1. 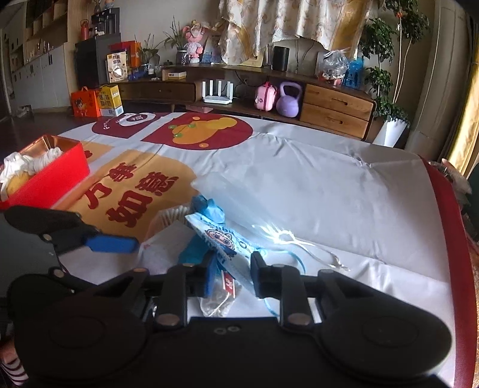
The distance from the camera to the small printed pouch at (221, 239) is 13.8cm.
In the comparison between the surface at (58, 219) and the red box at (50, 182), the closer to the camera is the surface at (58, 219).
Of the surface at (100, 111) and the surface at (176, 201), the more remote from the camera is the surface at (100, 111).
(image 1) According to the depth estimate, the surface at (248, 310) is 18.6cm from the camera.
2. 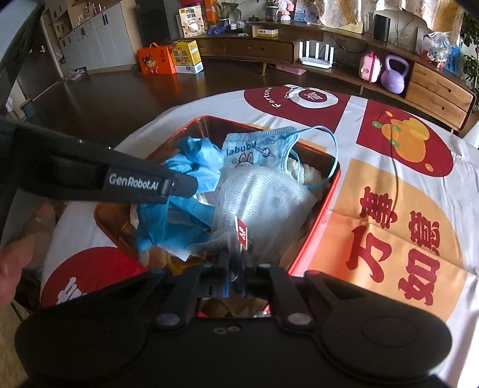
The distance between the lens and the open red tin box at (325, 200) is 17.1cm.
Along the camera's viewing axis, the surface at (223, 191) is 17.6cm out.
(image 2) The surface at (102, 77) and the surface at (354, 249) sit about 344.0cm from each other.
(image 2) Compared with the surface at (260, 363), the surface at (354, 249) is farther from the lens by 16.0cm.
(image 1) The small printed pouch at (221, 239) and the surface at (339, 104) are 155.1cm apart.
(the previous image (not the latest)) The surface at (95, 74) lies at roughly 173.6cm from the camera.
